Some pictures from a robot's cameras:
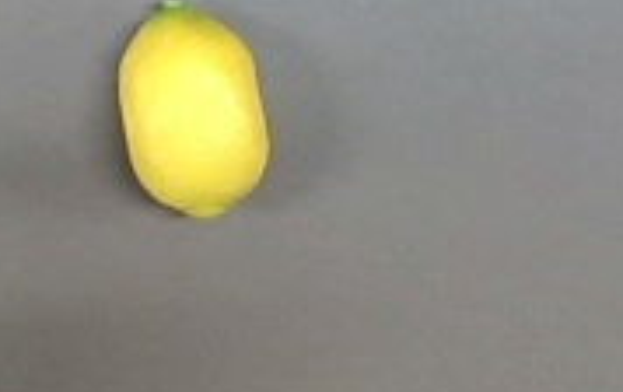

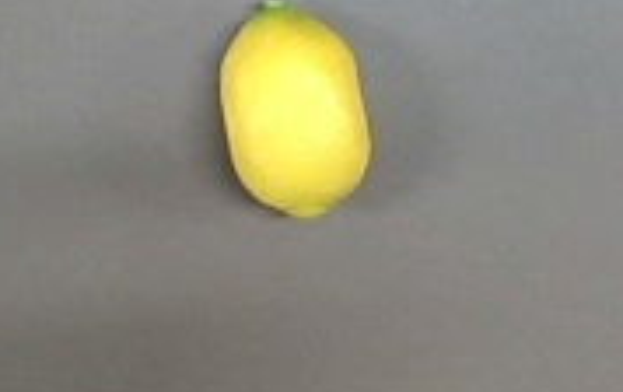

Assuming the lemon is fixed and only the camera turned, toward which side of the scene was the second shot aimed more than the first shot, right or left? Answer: left
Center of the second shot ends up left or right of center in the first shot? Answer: left
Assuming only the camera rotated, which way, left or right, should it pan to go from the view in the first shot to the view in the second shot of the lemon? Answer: left
